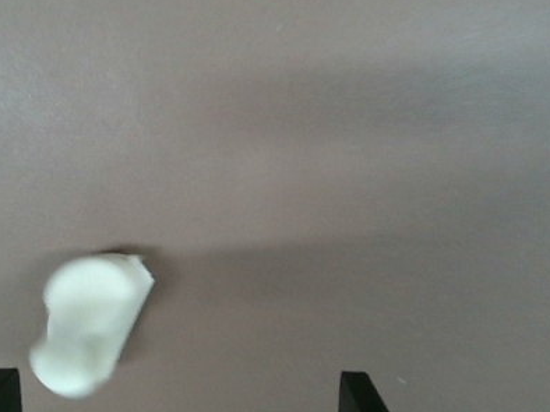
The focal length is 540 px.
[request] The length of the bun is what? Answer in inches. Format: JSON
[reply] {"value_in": 2.7}
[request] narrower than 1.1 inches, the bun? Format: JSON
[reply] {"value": false}
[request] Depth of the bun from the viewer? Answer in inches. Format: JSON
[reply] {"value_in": 10.1}
